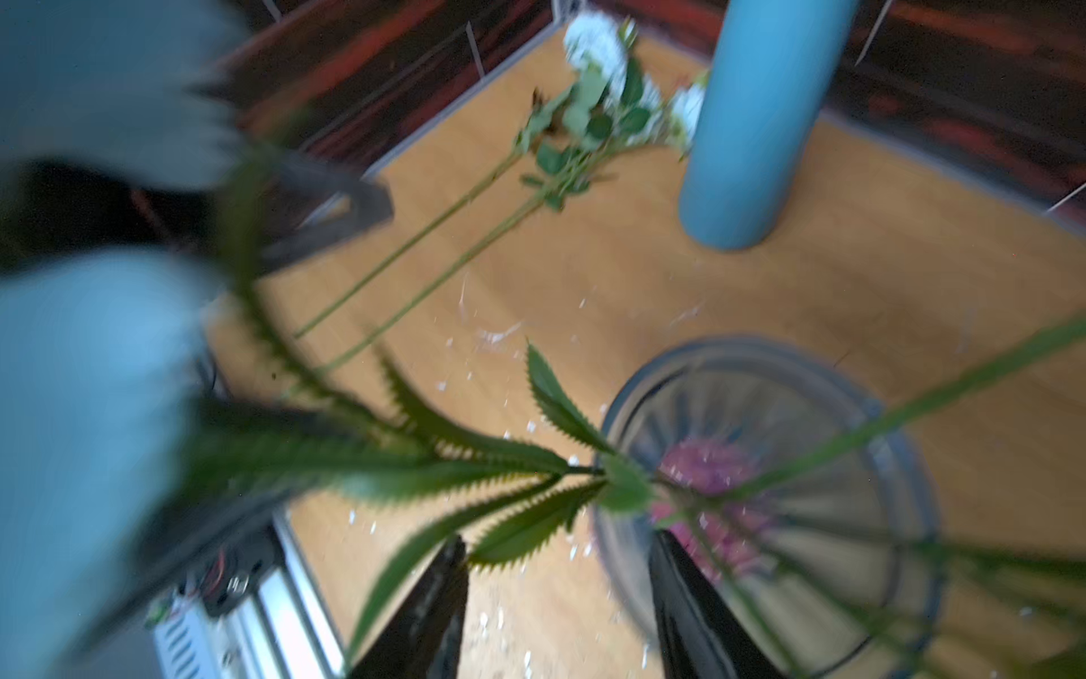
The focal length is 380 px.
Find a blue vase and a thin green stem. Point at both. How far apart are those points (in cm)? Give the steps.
Blue vase: at (782, 38), depth: about 24.3 cm
Thin green stem: at (511, 159), depth: about 50.6 cm
Gap across the image: about 20.4 cm
Depth gap = 50.6 - 24.3 = 26.3 cm
Straight-line distance = sqrt(gap across the image^2 + depth gap^2) = sqrt(20.4^2 + 26.3^2) = 33.3 cm
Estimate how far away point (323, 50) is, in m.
0.484
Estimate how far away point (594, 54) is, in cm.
45.9
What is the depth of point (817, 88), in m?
0.260
